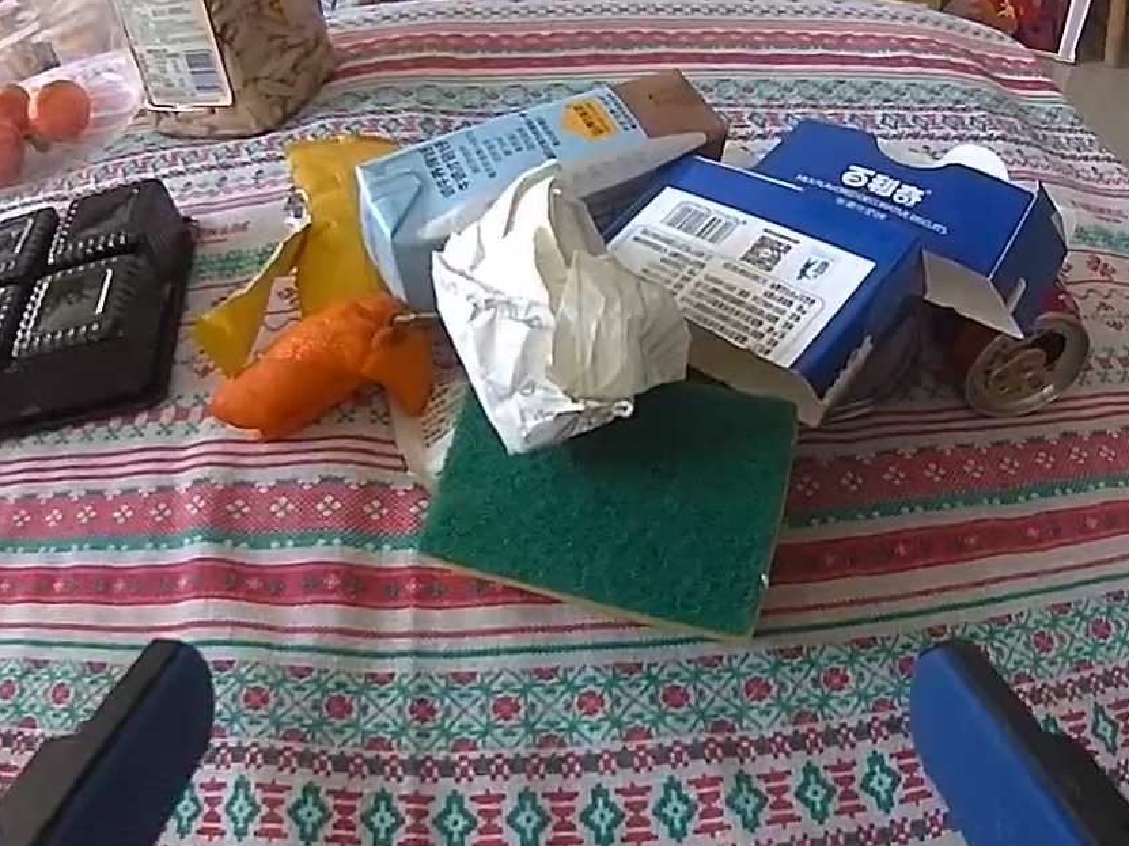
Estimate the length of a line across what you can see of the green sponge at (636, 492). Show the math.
Actual span ≈ 8.5 cm
Endpoints: (451, 449), (778, 525)
Span in the image = √((778 − 451)² + (525 − 449)²) = 336 px
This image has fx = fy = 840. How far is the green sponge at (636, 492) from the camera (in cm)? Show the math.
Depth = focal length × actual span / span in the image = 840 × 8.5 / 336 = 21.2 cm
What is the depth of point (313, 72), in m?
0.406
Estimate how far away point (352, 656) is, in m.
0.213
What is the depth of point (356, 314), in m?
0.254
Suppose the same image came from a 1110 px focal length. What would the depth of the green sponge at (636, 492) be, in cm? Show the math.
Depth = focal length × actual span / span in the image = 1110 × 8.5 / 336 = 28.1 cm
